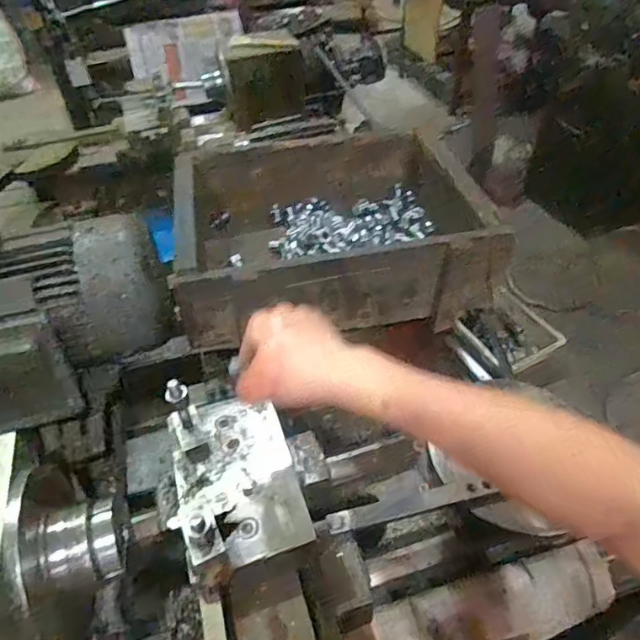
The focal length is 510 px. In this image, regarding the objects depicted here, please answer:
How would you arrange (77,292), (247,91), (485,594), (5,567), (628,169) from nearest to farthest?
(5,567) < (485,594) < (77,292) < (628,169) < (247,91)

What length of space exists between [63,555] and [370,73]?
1.25 meters

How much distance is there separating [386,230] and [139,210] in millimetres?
715

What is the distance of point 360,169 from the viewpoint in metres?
0.89

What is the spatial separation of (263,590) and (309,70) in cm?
114.1

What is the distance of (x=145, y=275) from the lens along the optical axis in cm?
67.7

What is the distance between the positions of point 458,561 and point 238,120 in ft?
3.52

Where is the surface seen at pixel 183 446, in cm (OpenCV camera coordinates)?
(-14.1, 13.1, 53.0)

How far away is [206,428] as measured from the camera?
21.69 inches

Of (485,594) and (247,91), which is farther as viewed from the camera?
(247,91)

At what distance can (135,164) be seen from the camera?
1204 millimetres

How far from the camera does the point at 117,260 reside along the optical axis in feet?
2.15

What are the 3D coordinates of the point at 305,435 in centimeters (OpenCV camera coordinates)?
(-1.8, 13.8, 61.1)

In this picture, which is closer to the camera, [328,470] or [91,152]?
[328,470]

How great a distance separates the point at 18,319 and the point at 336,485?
1.393 feet

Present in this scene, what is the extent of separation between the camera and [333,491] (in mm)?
604

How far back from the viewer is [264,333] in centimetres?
40.5

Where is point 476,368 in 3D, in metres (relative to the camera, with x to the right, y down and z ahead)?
(0.253, 0.079, 0.834)

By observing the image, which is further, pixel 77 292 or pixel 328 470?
pixel 77 292

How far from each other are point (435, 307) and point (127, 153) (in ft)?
2.88

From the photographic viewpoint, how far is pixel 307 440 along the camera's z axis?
60.6cm

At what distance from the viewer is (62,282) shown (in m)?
0.64

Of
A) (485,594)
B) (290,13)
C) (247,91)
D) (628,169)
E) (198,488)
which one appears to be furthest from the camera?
(290,13)
